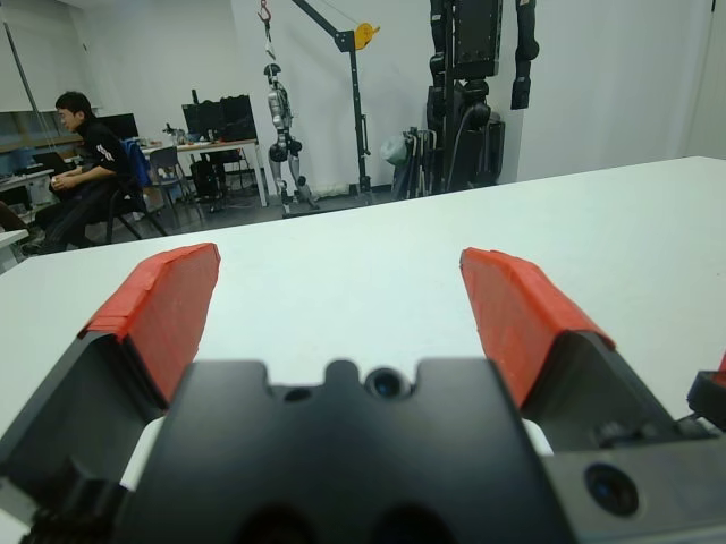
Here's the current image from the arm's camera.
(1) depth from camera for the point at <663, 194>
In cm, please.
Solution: 56.3 centimeters
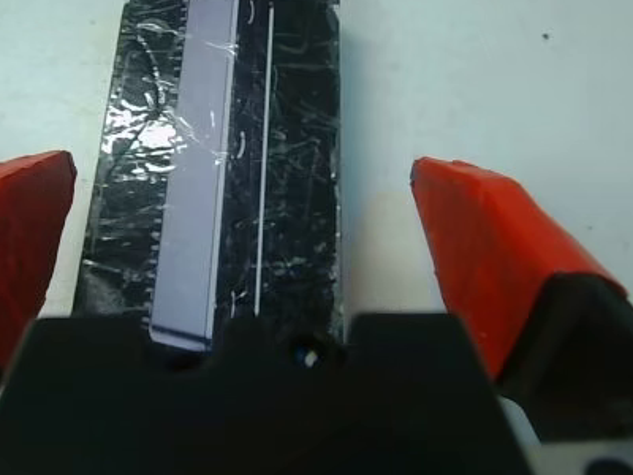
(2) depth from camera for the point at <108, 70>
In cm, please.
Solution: 13.4 centimeters
